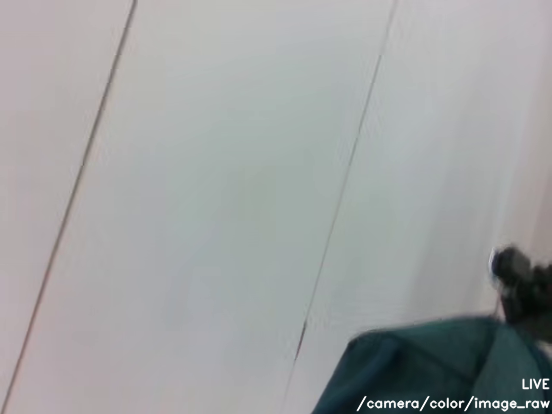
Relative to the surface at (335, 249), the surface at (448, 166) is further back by 0.225 m.
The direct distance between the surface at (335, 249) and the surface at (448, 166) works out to 0.345 m.
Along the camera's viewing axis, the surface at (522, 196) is 1.306 m out.
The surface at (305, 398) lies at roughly 0.737 m from the camera.
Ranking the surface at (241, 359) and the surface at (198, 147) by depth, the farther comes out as the surface at (241, 359).
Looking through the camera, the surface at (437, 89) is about 0.837 m away.
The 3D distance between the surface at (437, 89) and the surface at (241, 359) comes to 0.523 m.
